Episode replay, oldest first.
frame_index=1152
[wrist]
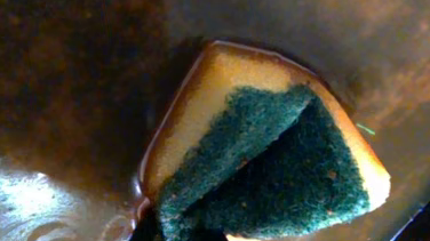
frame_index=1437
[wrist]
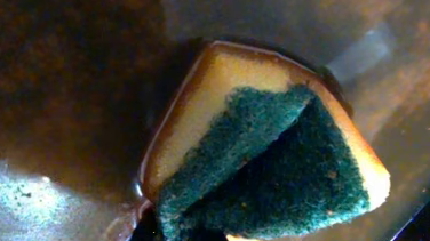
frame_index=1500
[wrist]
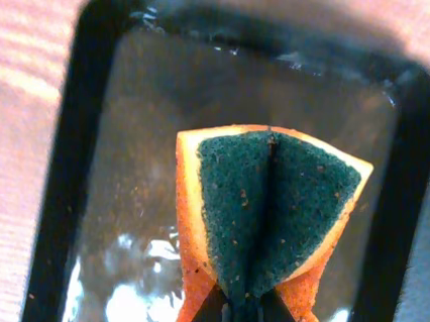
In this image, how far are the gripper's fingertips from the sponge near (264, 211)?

0.029 metres

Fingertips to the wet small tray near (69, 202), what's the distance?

0.122 metres

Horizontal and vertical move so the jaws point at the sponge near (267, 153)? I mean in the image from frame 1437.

0.023 metres to the right, 0.020 metres up

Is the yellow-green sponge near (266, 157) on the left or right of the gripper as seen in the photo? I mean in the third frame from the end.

right

